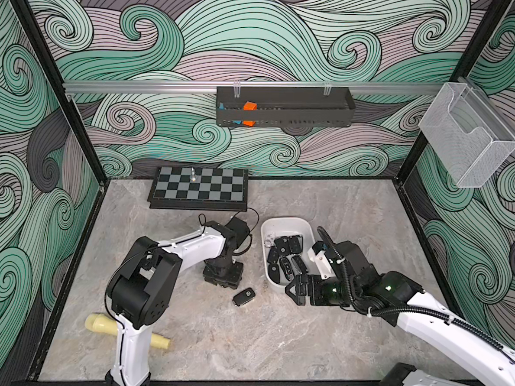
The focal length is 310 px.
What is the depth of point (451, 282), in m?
0.996
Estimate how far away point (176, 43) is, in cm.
88.9
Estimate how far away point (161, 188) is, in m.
1.148
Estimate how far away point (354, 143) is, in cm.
115.8
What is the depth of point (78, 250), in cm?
109.0
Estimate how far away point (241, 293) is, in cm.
92.0
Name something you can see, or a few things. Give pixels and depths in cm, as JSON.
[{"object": "black chessboard", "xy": [173, 188], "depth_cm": 116.8}, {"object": "orange block in tray", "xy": [248, 105], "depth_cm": 88.0}]
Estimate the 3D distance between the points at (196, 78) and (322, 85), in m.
0.386
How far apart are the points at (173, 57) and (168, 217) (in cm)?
51.8
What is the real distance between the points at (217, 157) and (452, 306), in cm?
90.7
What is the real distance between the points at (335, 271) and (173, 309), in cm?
50.9
